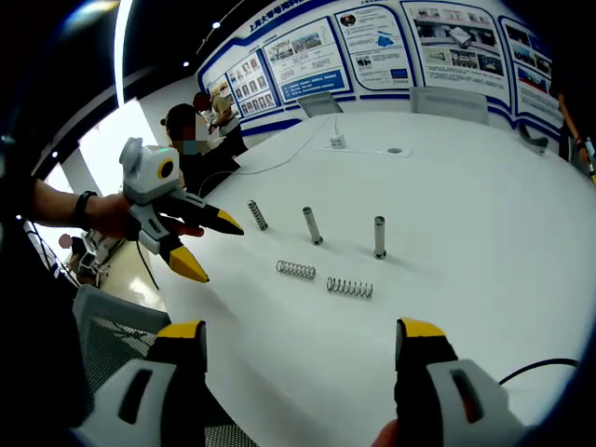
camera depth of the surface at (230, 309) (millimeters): 233
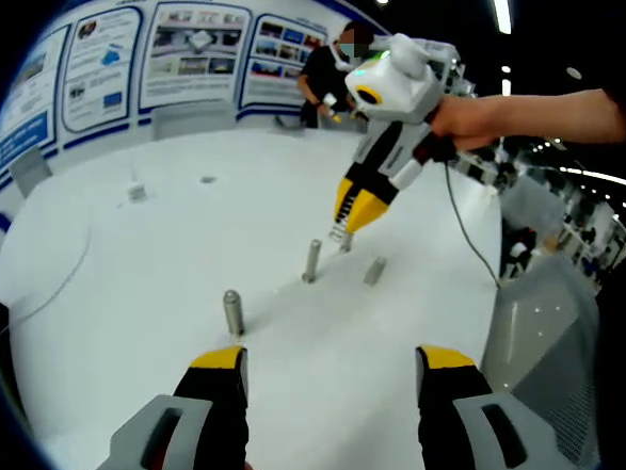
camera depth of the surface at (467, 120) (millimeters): 169
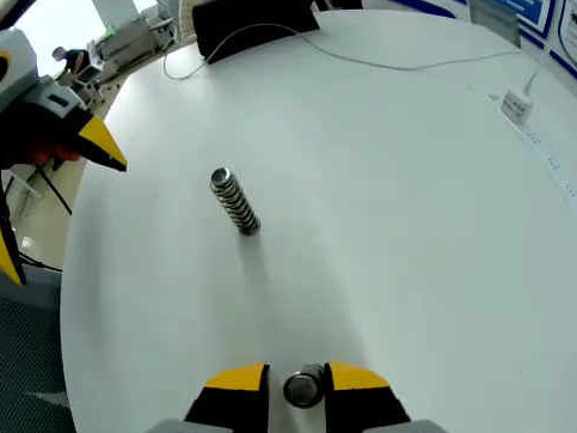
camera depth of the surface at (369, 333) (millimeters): 131
